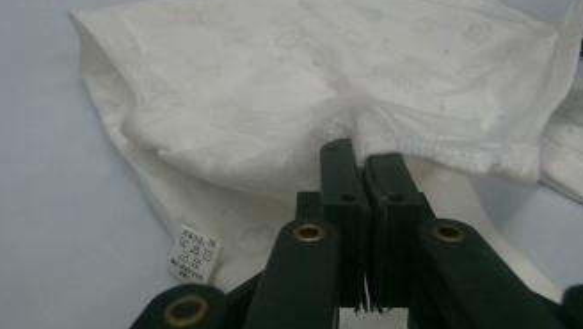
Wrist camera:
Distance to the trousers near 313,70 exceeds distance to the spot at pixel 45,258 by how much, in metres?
0.059 m
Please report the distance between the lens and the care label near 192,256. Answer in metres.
0.143 m
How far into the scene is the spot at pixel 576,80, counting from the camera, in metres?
0.242 m
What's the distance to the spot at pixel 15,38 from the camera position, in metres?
0.246 m
